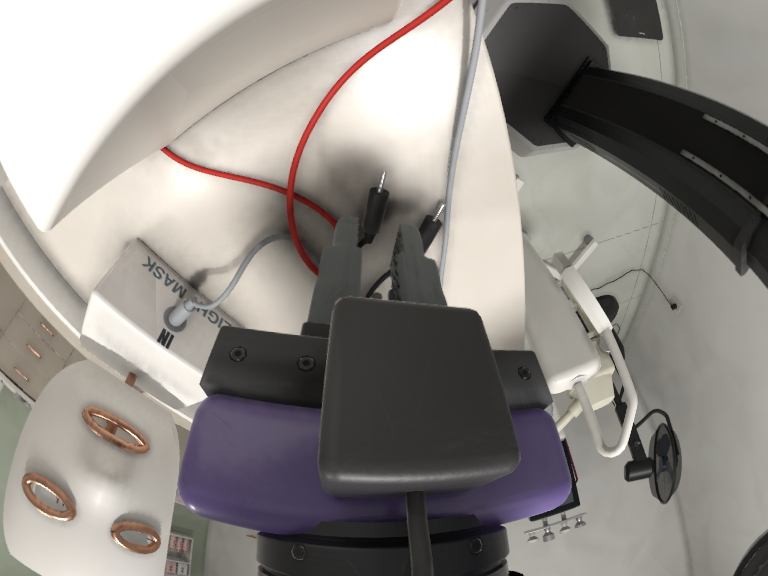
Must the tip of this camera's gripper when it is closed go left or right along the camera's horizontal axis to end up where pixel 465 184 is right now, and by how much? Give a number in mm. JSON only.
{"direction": "right", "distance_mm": 56}

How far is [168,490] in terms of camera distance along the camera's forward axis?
0.160 metres

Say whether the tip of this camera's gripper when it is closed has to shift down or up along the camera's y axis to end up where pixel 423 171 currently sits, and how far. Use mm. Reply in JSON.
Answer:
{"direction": "up", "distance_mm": 46}

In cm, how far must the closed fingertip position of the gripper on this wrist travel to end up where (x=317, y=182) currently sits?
5.5

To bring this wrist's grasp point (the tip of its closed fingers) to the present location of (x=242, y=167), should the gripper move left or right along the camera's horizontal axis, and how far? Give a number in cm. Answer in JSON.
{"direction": "left", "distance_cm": 8.4}

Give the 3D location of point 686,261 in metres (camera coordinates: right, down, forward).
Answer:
(1.586, -0.139, 0.922)

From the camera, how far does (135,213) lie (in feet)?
0.546

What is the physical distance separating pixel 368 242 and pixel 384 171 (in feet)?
0.162

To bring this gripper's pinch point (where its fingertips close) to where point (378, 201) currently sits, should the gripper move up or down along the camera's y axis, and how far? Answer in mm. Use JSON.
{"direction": "up", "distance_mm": 26}

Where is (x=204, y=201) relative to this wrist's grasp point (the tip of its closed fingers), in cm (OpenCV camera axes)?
(-12.0, -3.5, 1.3)

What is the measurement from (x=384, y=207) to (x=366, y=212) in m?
0.012

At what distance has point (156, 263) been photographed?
191mm

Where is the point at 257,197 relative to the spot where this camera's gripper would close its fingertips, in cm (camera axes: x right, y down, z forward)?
(-7.8, -3.4, 1.5)

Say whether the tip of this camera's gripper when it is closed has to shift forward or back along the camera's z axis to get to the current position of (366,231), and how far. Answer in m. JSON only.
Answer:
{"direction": "forward", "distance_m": 0.025}

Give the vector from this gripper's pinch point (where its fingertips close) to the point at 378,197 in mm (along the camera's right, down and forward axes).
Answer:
(1, -28, 8)

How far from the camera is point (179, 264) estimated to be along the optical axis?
0.203 metres

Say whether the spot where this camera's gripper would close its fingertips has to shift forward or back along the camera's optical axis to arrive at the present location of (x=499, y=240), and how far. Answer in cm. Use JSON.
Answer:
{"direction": "forward", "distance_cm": 4.4}

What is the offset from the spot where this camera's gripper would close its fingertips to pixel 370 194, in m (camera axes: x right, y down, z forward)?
(-0.003, -0.030, 0.009)

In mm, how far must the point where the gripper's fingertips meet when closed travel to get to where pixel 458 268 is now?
88
